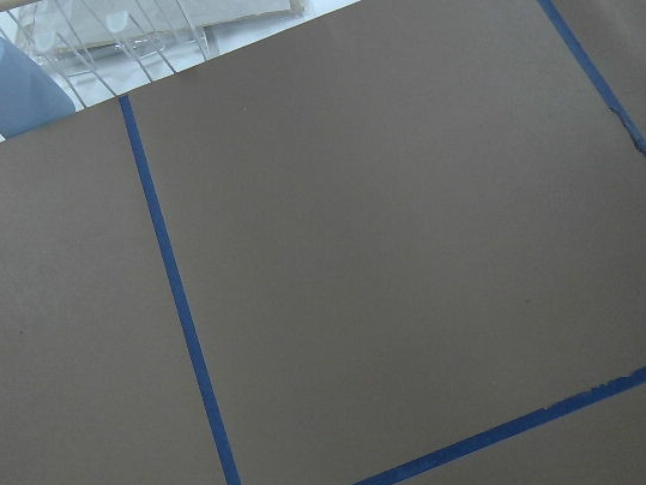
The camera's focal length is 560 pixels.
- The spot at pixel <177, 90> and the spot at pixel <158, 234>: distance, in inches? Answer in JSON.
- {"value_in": 5.7}
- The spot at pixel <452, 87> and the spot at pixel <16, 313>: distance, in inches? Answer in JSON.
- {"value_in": 17.0}
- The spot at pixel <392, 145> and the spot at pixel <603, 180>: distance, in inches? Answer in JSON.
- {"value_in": 6.9}
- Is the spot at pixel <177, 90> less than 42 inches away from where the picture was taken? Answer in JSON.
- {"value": true}
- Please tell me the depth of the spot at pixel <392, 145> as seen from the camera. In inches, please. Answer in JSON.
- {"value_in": 19.2}
